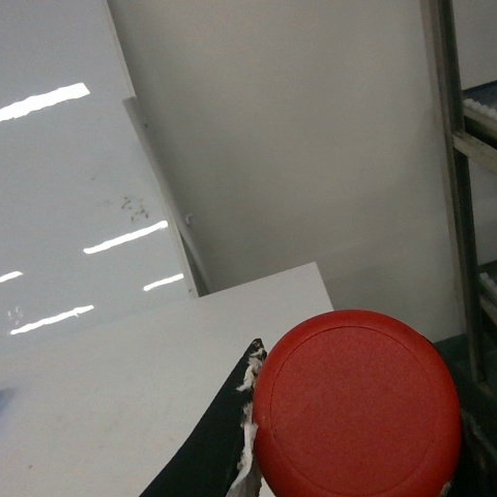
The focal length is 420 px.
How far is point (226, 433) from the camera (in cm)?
6.4
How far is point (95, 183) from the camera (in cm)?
85.5
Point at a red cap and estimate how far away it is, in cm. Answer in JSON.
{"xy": [356, 403], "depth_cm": 7.1}
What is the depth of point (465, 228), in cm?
104.6
